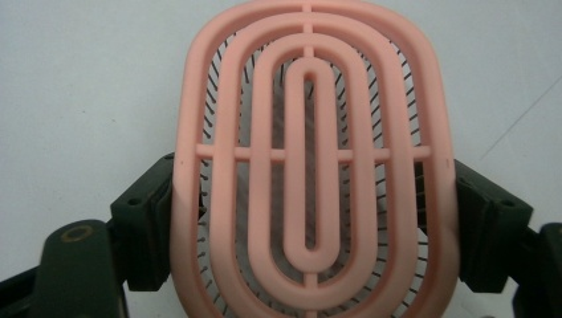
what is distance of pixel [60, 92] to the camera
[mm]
roughly 117 mm
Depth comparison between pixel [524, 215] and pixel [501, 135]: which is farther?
pixel [501, 135]
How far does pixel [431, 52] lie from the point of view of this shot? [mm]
roughly 77 mm
